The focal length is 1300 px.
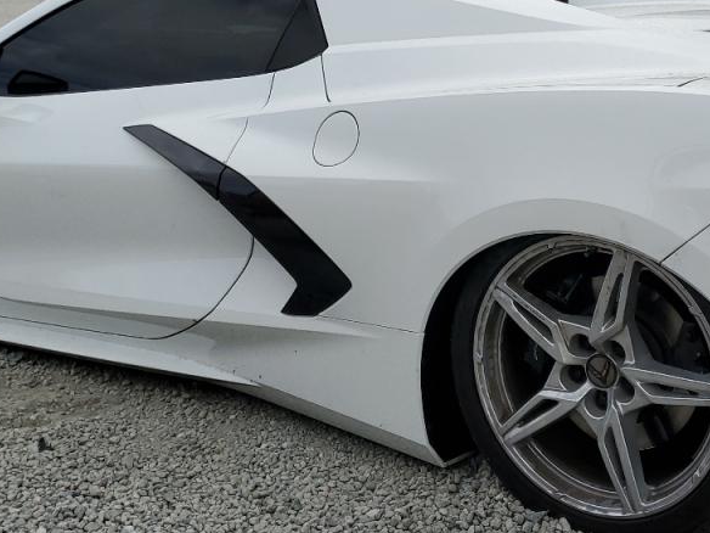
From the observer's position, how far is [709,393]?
263 cm

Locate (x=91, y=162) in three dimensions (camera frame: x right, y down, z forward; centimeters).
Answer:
(-74, -29, 372)

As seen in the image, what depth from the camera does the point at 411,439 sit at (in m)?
3.19

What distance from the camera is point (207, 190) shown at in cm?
340

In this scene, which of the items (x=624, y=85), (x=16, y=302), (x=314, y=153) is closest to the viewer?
(x=624, y=85)

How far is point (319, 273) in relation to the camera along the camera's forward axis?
10.6 ft

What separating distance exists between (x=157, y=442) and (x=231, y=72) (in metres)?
1.02

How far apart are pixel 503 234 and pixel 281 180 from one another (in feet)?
2.23

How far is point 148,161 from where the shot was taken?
357 cm

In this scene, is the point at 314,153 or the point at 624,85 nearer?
the point at 624,85

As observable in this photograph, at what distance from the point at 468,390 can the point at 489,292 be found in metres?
0.25

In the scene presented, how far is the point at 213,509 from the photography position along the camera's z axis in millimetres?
3197

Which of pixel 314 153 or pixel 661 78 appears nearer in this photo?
pixel 661 78

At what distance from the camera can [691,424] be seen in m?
2.90

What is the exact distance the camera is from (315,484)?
3301 millimetres

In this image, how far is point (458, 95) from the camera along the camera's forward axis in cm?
292

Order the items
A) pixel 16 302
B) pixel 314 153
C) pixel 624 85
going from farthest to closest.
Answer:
pixel 16 302 → pixel 314 153 → pixel 624 85

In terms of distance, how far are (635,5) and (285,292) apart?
58.6 inches

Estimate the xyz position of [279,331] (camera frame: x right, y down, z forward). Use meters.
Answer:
(-0.19, 0.17, 3.38)

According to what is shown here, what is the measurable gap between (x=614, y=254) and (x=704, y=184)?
11.5 inches

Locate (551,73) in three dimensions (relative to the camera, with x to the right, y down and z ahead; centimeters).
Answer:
(44, -43, 288)

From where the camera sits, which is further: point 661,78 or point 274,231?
point 274,231

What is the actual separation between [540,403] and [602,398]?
150 millimetres
